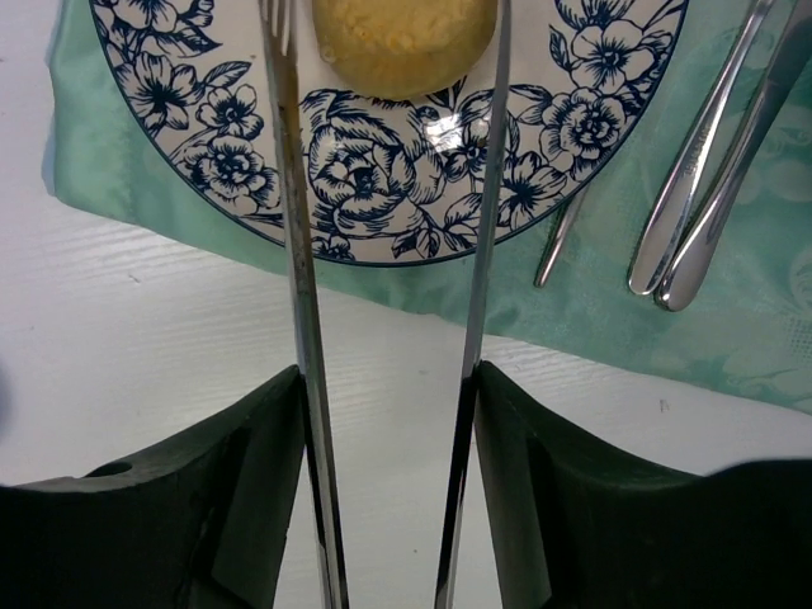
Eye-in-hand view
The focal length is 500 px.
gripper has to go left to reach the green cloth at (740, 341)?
No
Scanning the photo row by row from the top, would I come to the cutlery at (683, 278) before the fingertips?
Yes
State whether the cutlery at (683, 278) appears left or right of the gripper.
right
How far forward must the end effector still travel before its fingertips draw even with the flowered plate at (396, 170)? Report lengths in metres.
0.092
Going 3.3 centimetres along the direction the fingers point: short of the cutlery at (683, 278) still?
Yes
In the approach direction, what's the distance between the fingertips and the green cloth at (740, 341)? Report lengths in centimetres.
5.0
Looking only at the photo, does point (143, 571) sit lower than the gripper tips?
Yes
